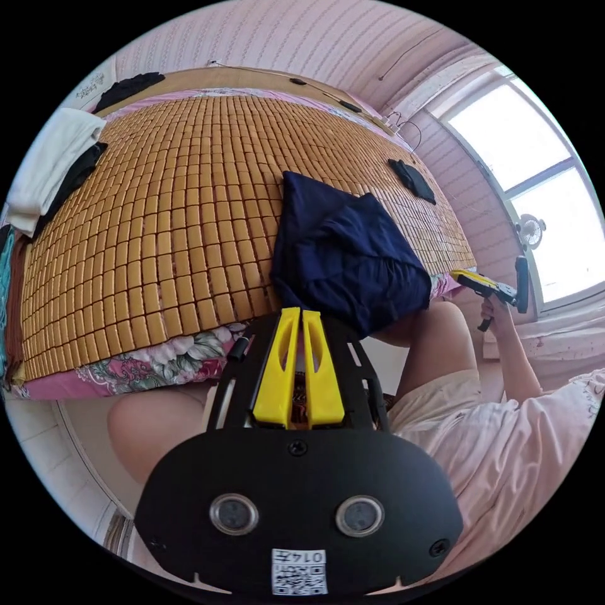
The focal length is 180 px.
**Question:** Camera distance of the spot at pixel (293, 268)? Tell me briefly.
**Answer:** The spot at pixel (293, 268) sits 26.5 cm from the camera.

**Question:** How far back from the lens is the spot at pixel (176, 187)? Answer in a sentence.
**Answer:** The camera is separated from the spot at pixel (176, 187) by 22.3 cm.

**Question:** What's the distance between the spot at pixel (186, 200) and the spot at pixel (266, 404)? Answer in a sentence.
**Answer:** The straight-line distance between the spot at pixel (186, 200) and the spot at pixel (266, 404) is 33.3 cm.

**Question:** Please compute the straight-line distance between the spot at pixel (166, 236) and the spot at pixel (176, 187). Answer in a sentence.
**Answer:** The direct distance between the spot at pixel (166, 236) and the spot at pixel (176, 187) works out to 10.7 cm.

